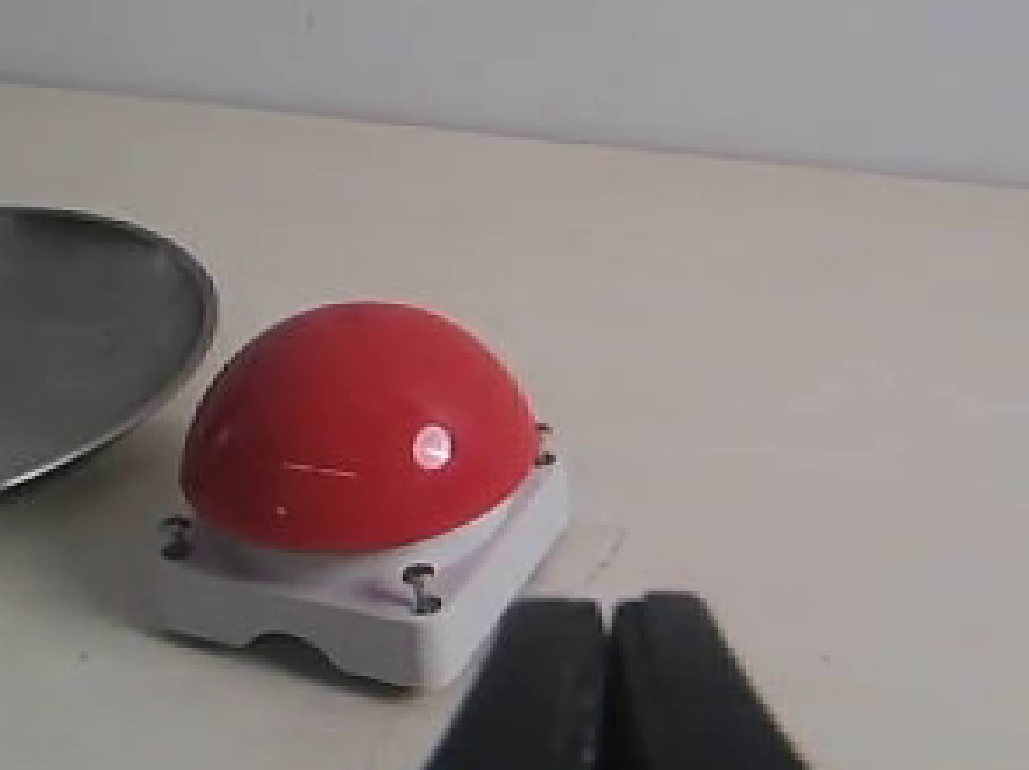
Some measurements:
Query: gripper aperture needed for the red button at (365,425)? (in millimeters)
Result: approximately 85 millimeters
